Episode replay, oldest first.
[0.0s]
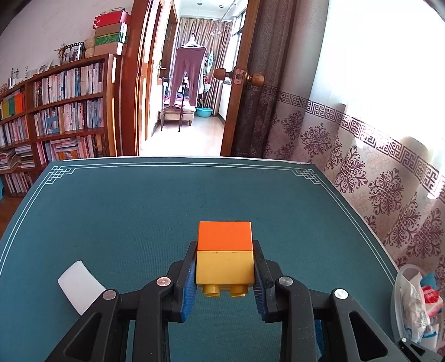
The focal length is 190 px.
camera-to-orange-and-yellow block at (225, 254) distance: 97mm.
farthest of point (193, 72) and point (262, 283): Point (193, 72).
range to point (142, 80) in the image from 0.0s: 1187mm.
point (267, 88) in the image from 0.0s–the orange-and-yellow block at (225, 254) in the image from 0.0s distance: 929mm.
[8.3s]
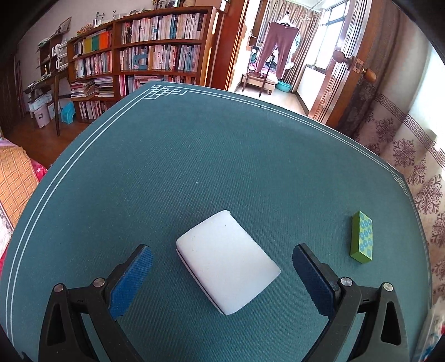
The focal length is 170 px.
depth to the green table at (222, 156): 194mm.
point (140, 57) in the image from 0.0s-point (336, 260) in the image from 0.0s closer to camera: Point (336, 260) in the image from 0.0s.
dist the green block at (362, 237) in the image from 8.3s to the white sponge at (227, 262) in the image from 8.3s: 160mm.
